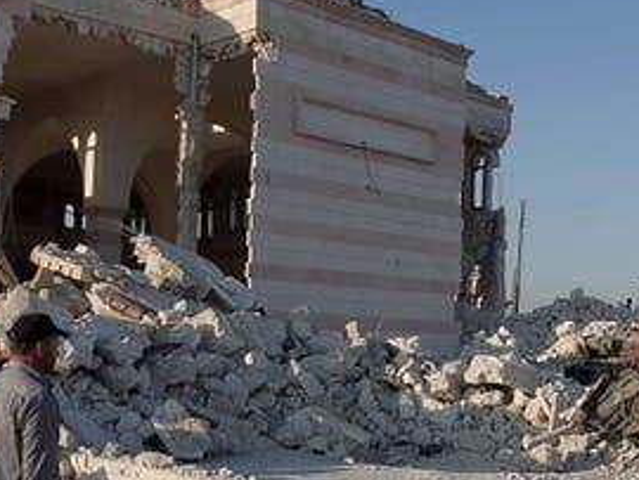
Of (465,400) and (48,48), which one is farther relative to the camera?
(48,48)

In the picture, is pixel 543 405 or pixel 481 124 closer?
pixel 543 405

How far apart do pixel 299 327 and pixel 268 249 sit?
3.91 m

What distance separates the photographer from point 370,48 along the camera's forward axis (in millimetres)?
19224

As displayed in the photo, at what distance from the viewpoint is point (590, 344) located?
20.7 m

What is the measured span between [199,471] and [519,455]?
5.42 meters

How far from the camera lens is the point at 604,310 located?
29808mm

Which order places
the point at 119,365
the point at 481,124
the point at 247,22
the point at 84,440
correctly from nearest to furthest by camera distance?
1. the point at 84,440
2. the point at 119,365
3. the point at 247,22
4. the point at 481,124

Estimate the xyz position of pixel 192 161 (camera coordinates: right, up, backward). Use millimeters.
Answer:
(-2165, 1320, -17499)

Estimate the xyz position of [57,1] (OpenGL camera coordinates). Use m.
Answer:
(-4.10, 3.72, -16.19)

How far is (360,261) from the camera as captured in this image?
1876 centimetres

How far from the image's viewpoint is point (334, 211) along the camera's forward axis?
1836cm

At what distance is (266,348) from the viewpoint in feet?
40.9

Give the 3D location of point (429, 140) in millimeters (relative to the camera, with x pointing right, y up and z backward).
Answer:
(2168, 1944, -20319)

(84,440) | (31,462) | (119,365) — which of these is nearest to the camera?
(31,462)

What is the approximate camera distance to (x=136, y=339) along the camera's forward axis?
36.2 feet

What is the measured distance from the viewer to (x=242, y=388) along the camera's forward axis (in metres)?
11.1

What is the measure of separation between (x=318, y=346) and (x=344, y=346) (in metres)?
0.40

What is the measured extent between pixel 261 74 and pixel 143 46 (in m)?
2.02

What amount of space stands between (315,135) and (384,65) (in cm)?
248

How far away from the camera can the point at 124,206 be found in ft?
59.8

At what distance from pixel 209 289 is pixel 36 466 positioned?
10.3 metres

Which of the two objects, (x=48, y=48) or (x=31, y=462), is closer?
(x=31, y=462)
